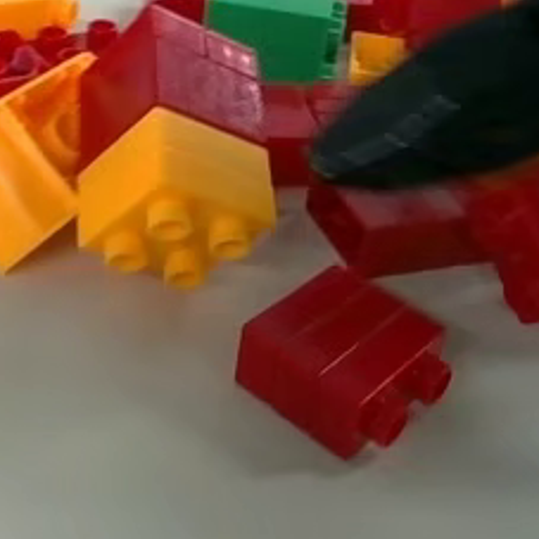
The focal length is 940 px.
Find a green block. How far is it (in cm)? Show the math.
Location: (286, 20)
Edges: (204, 16), (340, 37)
Apparent size = √((340 - 204)² + (37 - 16)²) = 138 px
Actual size ≈ 4.4 cm
Distance = focal length × actual size / apparent size = 940 × 4.4 / 138 = 30.0 cm
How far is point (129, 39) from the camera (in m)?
0.231
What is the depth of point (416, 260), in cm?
23.7
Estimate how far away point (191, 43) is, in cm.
23.1
